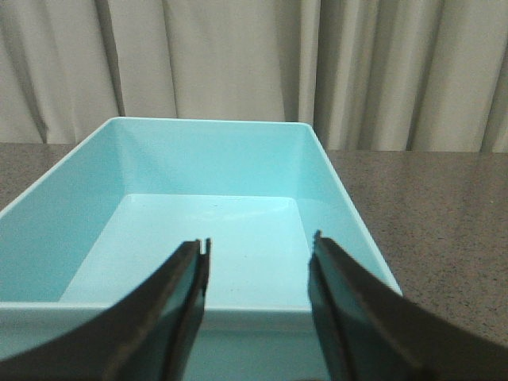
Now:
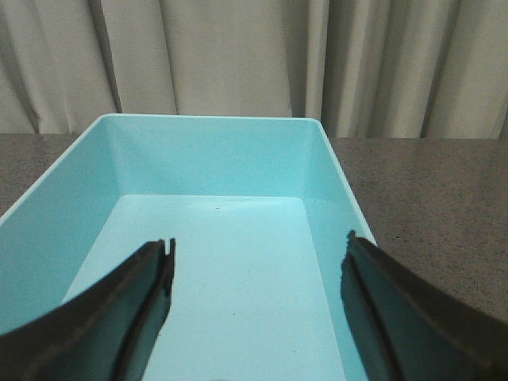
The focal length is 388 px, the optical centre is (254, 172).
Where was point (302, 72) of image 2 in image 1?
[295, 87]
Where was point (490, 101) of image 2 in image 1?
[469, 116]
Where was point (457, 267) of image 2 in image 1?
[438, 256]
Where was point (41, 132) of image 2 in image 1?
[49, 142]
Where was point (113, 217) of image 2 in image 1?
[118, 212]
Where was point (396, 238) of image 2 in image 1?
[382, 232]
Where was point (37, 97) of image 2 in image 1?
[47, 108]
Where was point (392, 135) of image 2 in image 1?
[380, 147]
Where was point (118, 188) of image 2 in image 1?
[123, 187]
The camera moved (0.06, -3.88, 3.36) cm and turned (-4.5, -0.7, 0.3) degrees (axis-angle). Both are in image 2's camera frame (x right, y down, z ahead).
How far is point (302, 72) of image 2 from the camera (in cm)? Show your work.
Same point in image 1: (295, 87)
Lens distortion: small
Without the rotation = (295, 87) rotated by (4.5, 0.7, -0.3) degrees = (300, 54)
Shift in y = 54 − 72 = -18 px
Pixels from centre = 54 − 172 = -118 px
Depth = (focal length × move down − pixels from centre × move ahead) / shift = (388 × (-3.88) − (-118) × 3.36) / (-18) = (-1505.44 − (-396.48)) / (-18) = -1108.96 / (-18) = 61.6 cm
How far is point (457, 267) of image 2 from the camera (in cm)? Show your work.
Same point in image 1: (438, 256)
Lens distortion: small
Without the rotation = (438, 256) rotated by (4.5, 0.7, -0.3) degrees = (442, 224)
Shift in y = 224 − 267 = -43 px
Pixels from centre = 224 − 172 = 52 px
Depth = (focal length × move down − pixels from centre × move ahead) / shift = (388 × (-3.88) − 52 × 3.36) / (-43) = (-1505.44 − 174.72) / (-43) = -1680.16 / (-43) = 39.1 cm
